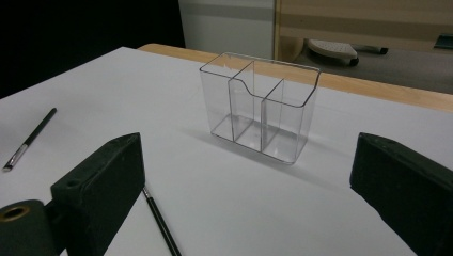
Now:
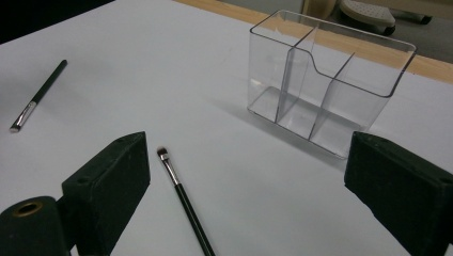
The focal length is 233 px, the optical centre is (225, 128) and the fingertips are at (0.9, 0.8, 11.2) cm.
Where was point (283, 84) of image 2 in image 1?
[232, 108]
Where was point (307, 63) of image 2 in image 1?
[244, 89]
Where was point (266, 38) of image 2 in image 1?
[211, 74]
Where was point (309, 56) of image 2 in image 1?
[242, 83]
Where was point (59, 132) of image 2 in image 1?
[47, 168]
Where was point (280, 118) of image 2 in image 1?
[237, 138]
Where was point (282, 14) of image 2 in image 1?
[227, 55]
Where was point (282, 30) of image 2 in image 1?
[229, 65]
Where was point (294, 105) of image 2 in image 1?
[250, 126]
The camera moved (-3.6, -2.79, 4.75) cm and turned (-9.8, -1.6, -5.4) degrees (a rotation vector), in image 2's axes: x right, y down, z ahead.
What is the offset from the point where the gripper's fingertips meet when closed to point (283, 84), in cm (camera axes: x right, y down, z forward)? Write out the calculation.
In image 1: (232, 108)
Lens distortion: small
Without the rotation = (232, 108) rotated by (9.8, 1.6, 5.4) degrees = (243, 68)
Parallax in x = 243 - 283 = -40 px
Pixels from centre = 243 - 225 = 18 px
Depth = (focal length · move right - pixels from centre · move ahead) / parallax = (233 · (-3.6) - 18 · 4.75) / (-40) = (-838.8 - 85.5) / (-40) = -924.3 / (-40) = 23.1 cm
Right of the camera = (x - centre x) · depth / focal length = (283 - 225) · 23.1 / 233 = 5.8 cm
Down from the camera = (y - centre y) · depth / focal length = (84 - 128) · 23.1 / 233 = -4.4 cm
Offset = (right, down, depth) - fingertips = (5.8, -4.4, 23.1) - (0.9, 0.8, 11.2) = (4.9, -5.2, 11.9) cm
Between the fingers? no
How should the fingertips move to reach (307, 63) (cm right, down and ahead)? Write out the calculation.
In image 1: (244, 89)
Lens distortion: small
Without the rotation = (244, 89) rotated by (9.8, 1.6, 5.4) degrees = (257, 49)
Parallax in x = 257 - 307 = -50 px
Pixels from centre = 257 - 225 = 32 px
Depth = (focal length · move right - pixels from centre · move ahead) / parallax = (233 · (-3.6) - 32 · 4.75) / (-50) = (-838.8 - 152) / (-50) = -990.8 / (-50) = 19.8 cm
Right of the camera = (x - centre x) · depth / focal length = (307 - 225) · 19.8 / 233 = 7.0 cm
Down from the camera = (y - centre y) · depth / focal length = (63 - 128) · 19.8 / 233 = -5.5 cm
Offset = (right, down, depth) - fingertips = (7.0, -5.5, 19.8) - (0.9, 0.8, 11.2) = (6.1, -6.3, 8.6) cm
Between the fingers? no
